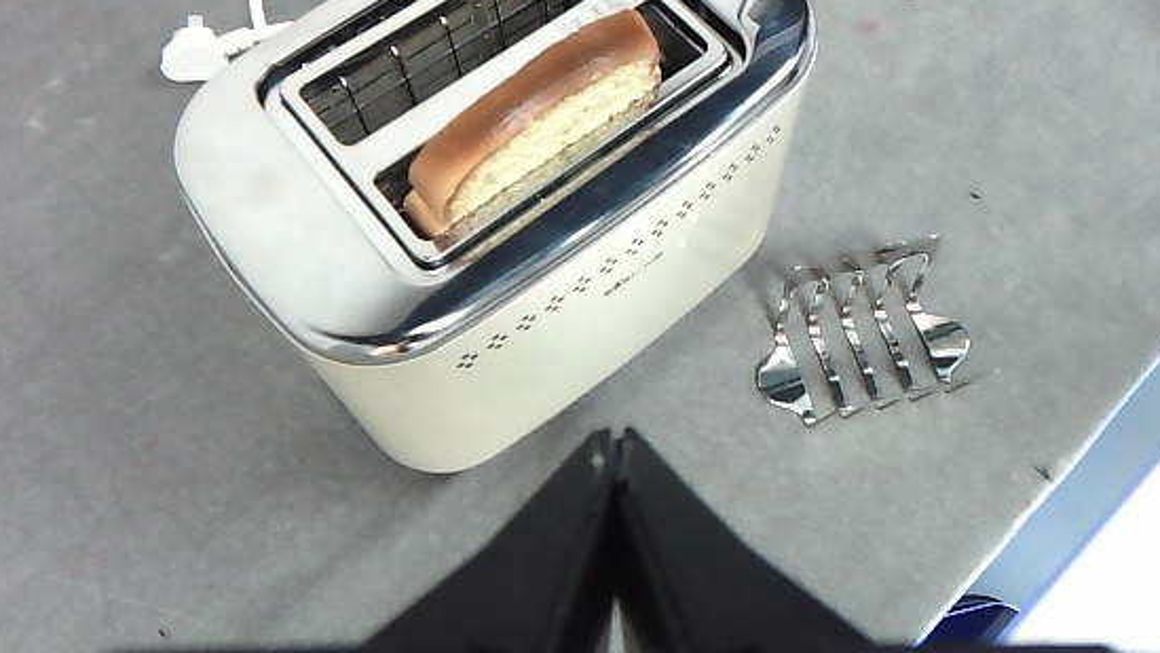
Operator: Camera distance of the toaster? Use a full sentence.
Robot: The toaster has a depth from the camera of 13 inches.
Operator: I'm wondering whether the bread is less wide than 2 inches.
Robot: Yes.
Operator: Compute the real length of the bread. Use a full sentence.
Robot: The object referred to as the bread is roughly 4 inches long.
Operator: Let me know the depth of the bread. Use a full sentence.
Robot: In camera coordinates, the bread has a depth of 13 inches.
